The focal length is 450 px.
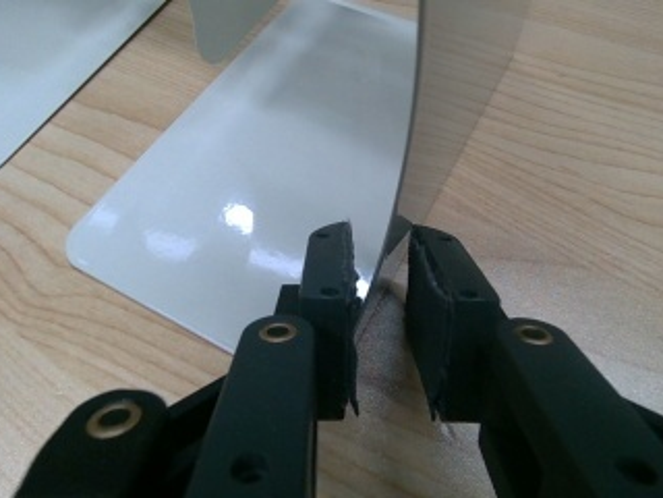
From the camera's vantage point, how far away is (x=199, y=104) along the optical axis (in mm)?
153

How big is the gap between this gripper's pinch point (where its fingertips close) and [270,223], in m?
0.035

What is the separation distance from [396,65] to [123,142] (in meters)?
0.096

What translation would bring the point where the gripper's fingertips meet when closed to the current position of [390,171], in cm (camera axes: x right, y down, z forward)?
(0.6, -3.0, 2.2)

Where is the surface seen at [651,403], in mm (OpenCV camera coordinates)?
(71, 34, 98)

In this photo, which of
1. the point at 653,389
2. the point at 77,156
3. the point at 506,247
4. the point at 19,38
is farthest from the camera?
the point at 19,38

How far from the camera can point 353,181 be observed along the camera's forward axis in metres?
0.133

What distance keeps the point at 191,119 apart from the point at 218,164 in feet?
0.076

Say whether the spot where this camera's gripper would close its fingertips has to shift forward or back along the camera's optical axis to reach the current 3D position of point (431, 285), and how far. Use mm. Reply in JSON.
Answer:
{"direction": "back", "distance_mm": 33}

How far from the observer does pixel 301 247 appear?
12.3 cm

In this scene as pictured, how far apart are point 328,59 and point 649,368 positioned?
5.34 inches

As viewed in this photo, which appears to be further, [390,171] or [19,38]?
[19,38]

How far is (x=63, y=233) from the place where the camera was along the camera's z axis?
0.424 ft

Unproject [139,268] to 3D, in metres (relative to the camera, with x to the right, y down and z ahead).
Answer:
(-0.051, 0.005, 0.122)

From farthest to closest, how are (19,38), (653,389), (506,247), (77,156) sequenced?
1. (19,38)
2. (77,156)
3. (506,247)
4. (653,389)

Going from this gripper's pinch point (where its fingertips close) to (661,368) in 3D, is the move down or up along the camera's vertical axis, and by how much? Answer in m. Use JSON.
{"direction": "down", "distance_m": 0.021}

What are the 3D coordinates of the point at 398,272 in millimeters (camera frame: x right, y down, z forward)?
(16, 6, 105)

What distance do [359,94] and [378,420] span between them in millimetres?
104

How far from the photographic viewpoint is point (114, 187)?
13.7 cm

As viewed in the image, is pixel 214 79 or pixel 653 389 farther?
pixel 214 79

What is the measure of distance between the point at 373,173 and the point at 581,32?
4.07 inches

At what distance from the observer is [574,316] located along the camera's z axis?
109mm

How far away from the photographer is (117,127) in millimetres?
150

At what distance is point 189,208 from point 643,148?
0.138 meters

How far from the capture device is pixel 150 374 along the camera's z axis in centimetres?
10.7

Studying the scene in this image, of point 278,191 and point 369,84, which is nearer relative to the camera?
point 278,191

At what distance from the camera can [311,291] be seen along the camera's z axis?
74 millimetres
